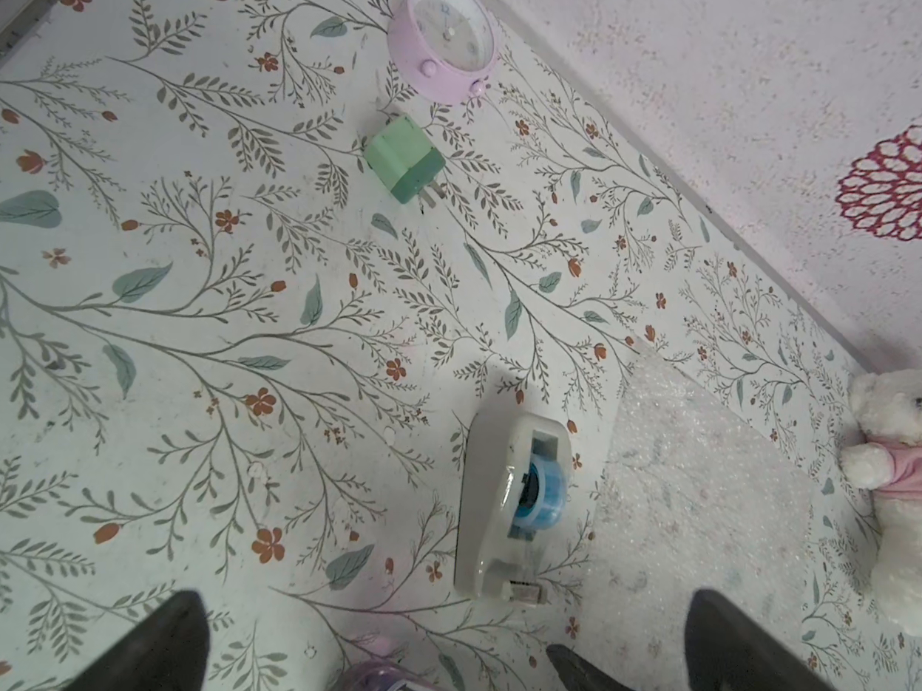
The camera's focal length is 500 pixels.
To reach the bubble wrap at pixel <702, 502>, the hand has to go right.
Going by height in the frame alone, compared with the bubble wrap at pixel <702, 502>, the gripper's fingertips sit lower.
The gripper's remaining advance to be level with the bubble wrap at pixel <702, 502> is 27.6 cm.
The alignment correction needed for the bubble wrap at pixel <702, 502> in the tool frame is 22.7 cm right and 24.4 cm down.
